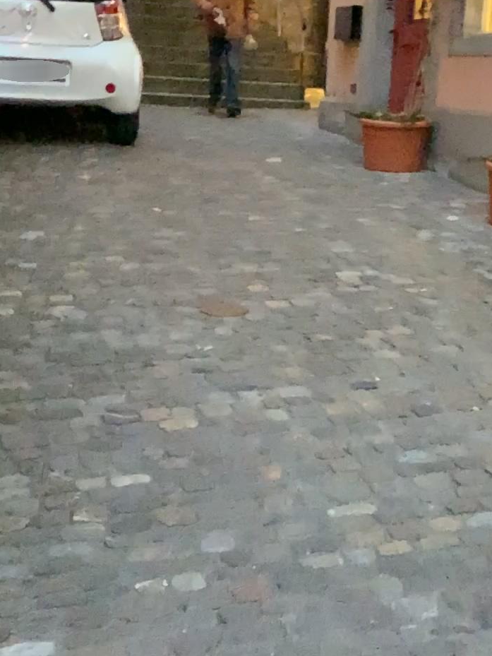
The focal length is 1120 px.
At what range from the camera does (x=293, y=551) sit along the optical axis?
2600mm

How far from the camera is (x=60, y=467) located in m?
3.01

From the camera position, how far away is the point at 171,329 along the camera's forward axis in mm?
4146

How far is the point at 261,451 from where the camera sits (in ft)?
10.3

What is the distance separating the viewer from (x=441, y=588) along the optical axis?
244cm

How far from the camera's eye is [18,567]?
8.26ft

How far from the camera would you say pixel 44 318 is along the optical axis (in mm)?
4208

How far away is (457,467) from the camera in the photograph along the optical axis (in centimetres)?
306
